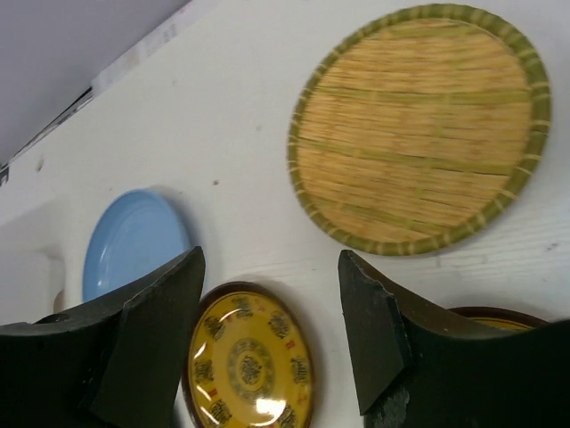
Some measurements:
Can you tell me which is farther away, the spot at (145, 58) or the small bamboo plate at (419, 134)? That would be the spot at (145, 58).
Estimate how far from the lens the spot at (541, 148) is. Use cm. Its depth is about 19 centimeters.
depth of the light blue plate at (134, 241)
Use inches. 17 inches, roughly.
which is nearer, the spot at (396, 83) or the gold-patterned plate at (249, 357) The spot at (396, 83), by the look of it.
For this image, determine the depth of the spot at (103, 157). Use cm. 51 centimeters, roughly.
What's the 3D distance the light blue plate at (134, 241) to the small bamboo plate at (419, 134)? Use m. My estimate is 0.34 meters.
